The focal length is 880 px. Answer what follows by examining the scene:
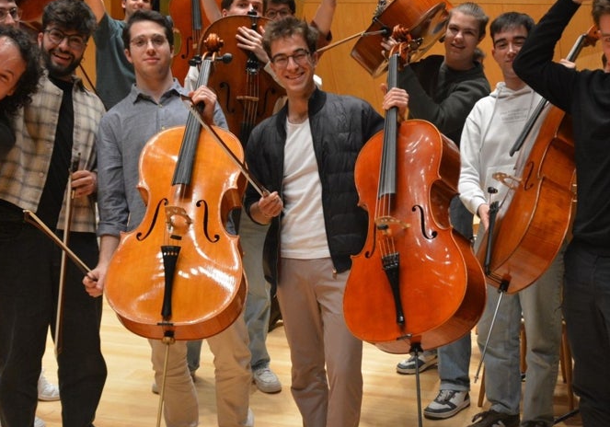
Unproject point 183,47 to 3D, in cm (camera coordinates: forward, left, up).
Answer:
(371, 52, 71)

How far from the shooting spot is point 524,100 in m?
3.06

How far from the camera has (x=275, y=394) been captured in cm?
369

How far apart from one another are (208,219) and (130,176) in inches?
17.3

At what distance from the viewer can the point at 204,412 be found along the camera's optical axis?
3524 mm

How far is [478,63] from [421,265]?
1409mm

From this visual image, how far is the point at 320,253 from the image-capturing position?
269cm

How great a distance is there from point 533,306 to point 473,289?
75 cm

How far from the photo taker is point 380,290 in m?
2.46

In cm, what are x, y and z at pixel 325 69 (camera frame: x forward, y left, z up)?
(701, -16, 116)

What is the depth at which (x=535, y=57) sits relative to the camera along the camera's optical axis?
2518 mm

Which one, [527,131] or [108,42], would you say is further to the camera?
[108,42]

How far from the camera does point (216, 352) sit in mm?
2822

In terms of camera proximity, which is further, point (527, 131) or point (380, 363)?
point (380, 363)

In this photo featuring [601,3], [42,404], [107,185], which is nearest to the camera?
[601,3]

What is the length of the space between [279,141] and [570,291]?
3.18ft

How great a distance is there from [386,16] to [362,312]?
1.28 m

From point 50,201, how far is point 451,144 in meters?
1.27

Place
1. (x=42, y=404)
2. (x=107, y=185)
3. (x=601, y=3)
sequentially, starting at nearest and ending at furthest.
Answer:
(x=601, y=3) → (x=107, y=185) → (x=42, y=404)

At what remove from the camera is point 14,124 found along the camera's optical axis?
104 inches

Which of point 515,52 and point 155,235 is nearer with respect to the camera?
point 155,235

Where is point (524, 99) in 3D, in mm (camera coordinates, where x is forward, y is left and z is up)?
(3056, -768, 397)

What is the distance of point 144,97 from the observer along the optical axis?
9.38 ft
